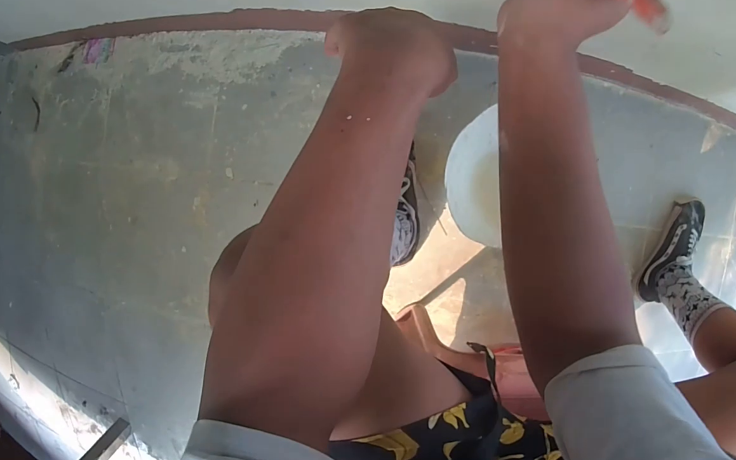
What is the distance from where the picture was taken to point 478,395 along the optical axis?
0.40 metres

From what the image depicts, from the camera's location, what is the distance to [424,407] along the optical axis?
326 millimetres

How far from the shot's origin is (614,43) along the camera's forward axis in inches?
17.53

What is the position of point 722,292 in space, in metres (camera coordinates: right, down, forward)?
(0.869, 0.176, 0.666)

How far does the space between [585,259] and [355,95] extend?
0.550 feet

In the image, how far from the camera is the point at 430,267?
0.71 metres

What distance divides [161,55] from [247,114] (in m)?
0.26

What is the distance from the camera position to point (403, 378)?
32.1 centimetres

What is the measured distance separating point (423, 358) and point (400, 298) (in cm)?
37.0

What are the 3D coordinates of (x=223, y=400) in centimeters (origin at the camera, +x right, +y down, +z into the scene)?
(-7.7, 8.5, 17.6)

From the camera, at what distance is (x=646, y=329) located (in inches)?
28.10

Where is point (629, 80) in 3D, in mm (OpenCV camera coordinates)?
(491, -289, 585)

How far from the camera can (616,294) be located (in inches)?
8.60

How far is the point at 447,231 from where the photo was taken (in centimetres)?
70.1

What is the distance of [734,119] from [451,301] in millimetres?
758

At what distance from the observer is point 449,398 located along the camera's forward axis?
0.35 metres
